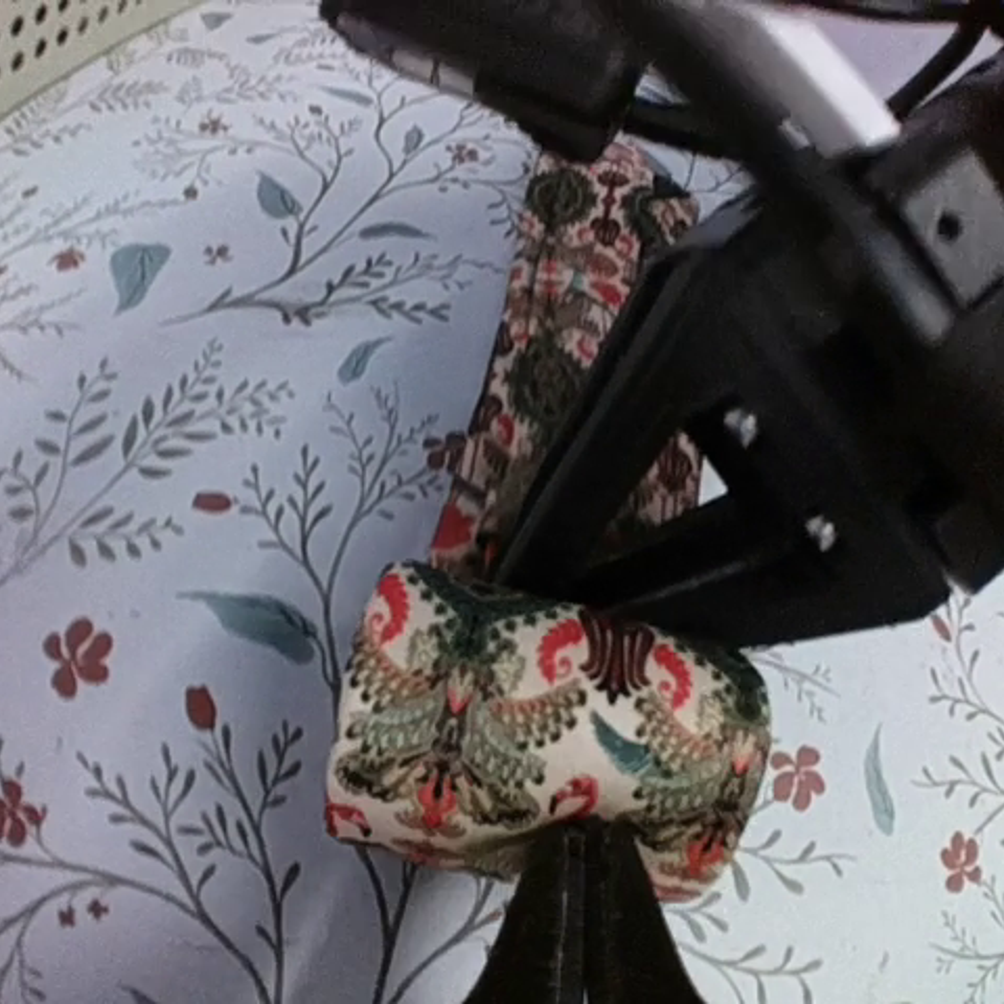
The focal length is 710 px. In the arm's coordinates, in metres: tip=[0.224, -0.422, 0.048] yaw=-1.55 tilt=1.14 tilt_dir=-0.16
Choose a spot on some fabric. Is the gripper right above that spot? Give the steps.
Fabric: at (503, 716)
Going straight down, the gripper lands at: (503, 883)
Gap right in the picture ≈ -0.017 m
Gap up in the picture ≈ 0.015 m
Picture right, in the arm's axes = (cos(yaw), sin(yaw)) = (cos(-1.55), sin(-1.55)) = (0.021, -1.000)
Picture up, in the arm's axes = (-sin(yaw), cos(yaw)) = (1.000, 0.021)
Move = gap right * picture right + gap up * picture up = -0.017 * (0.021, -1.000) + 0.015 * (1.000, 0.021) = (0.015, 0.017) m
Target = tip + move = (0.224, -0.422) + (0.015, 0.017) = (0.239, -0.405) m
Distance to move = sqrt(0.015^2 + 0.017^2) = 0.023 m
Lined up (within 0.02 m)? 0.023 >= 0.02, so no
